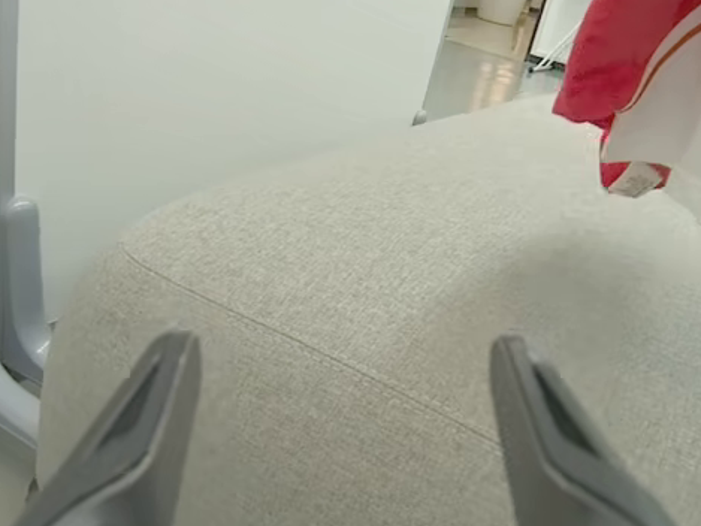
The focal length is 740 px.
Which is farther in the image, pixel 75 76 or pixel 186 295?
pixel 75 76

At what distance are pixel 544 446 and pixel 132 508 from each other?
47mm

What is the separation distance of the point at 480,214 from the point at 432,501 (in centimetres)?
24.9

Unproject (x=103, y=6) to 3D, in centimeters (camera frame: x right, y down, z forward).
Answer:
(-23.7, -24.7, 71.2)

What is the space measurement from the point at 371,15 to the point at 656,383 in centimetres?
91.8

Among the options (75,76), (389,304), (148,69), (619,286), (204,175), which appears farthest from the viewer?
(204,175)

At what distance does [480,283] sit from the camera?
452 millimetres

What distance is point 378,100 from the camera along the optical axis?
1.327 metres

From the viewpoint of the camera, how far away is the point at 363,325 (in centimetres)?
41.1

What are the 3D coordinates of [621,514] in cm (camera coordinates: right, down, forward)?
(2.8, 2.6, 7.4)

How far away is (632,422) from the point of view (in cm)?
36.7

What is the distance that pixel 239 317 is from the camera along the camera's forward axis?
420 mm

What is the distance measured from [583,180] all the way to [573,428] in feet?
2.057

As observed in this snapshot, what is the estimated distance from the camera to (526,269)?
0.482 meters

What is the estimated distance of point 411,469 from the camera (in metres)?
0.365

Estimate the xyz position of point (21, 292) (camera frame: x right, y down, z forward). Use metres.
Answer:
(-0.332, 0.029, 0.727)

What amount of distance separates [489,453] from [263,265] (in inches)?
6.94

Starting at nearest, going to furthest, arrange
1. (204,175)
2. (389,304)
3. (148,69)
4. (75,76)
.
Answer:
1. (389,304)
2. (75,76)
3. (148,69)
4. (204,175)

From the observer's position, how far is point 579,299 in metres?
0.458

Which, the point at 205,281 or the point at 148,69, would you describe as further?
the point at 148,69

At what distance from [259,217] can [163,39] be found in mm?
398

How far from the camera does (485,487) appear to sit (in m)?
0.353

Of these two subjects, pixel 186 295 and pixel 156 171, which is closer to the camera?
pixel 186 295
